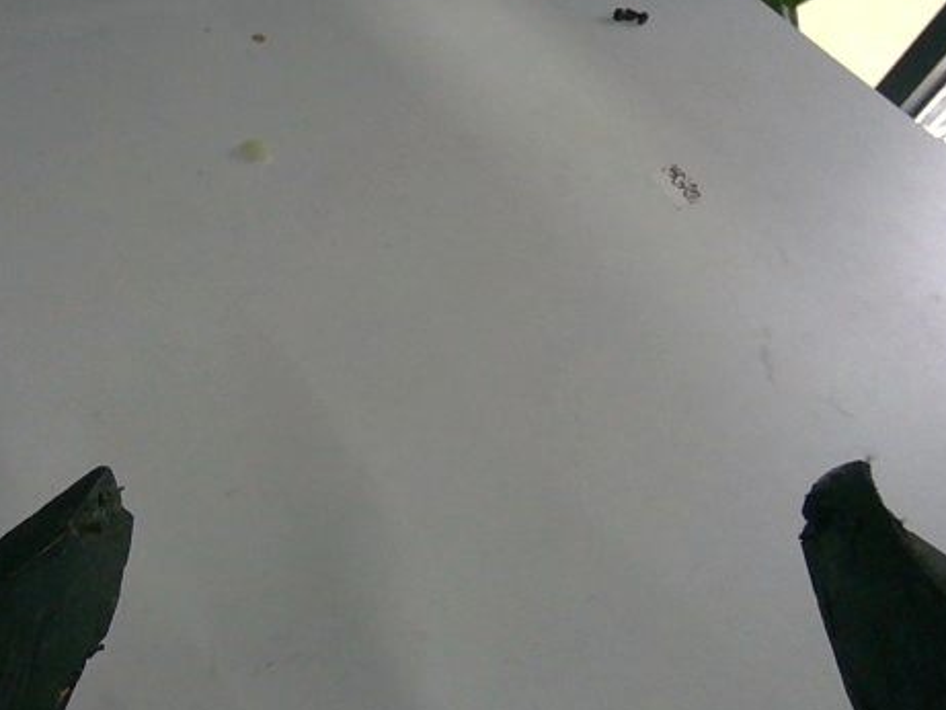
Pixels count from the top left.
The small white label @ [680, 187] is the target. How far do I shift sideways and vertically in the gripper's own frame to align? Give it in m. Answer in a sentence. In the gripper's own frame, pointing the fingers straight at the small white label @ [680, 187] calls for a shift of 0.10 m right and 0.05 m down.
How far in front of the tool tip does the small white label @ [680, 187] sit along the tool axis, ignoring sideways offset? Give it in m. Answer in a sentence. The along-axis distance from the fingertips to the small white label @ [680, 187] works out to 0.21 m.
